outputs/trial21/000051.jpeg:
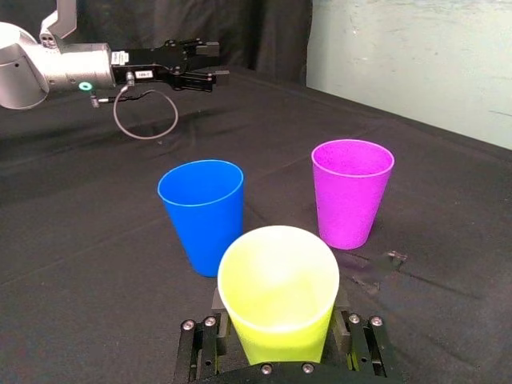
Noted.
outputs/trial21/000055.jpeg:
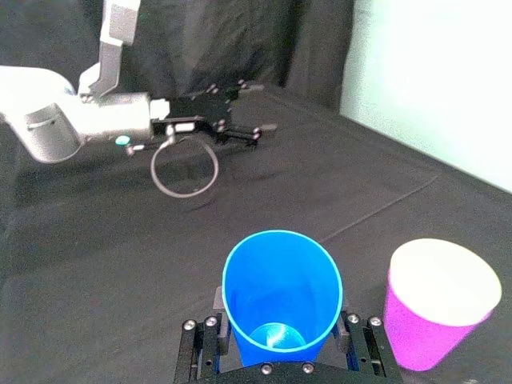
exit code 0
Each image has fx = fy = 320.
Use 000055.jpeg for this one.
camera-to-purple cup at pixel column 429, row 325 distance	20 cm
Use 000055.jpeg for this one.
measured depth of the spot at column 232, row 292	17 cm
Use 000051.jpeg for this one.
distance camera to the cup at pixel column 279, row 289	19 cm
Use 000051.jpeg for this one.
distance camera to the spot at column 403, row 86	78 cm
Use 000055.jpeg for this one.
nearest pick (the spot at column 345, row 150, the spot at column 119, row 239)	the spot at column 119, row 239
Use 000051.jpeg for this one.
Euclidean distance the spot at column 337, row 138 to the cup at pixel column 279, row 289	33 cm
